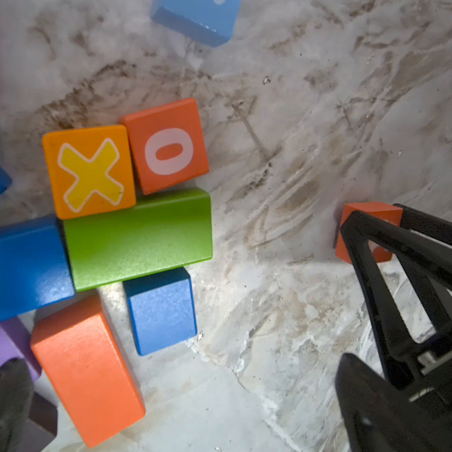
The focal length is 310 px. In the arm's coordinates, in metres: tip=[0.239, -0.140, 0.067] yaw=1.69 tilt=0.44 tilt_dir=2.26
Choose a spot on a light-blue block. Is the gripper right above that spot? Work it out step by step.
Light-blue block: pixel (159, 294)
Where the gripper would land: (148, 301)
Offset right in the image ≈ 0.004 m
Offset up in the image ≈ 0.003 m
Image right, in the arm's axes = (cos(yaw), sin(yaw)) = (cos(1.69), sin(1.69)) = (-0.119, 0.993)
Image up, in the arm's axes = (-sin(yaw), cos(yaw)) = (-0.993, -0.119)
Move = offset right · image right + offset up · image up = 0.004 · (-0.119, 0.993) + 0.003 · (-0.993, -0.119) = (-0.003, 0.004) m
Goal = tip + move = (0.239, -0.140) + (-0.003, 0.004) = (0.236, -0.136) m
Distance to move = √((-0.003)² + 0.004²) = 0.005 m
Lined up (within 0.02 m)? 0.005 < 0.02, so yes
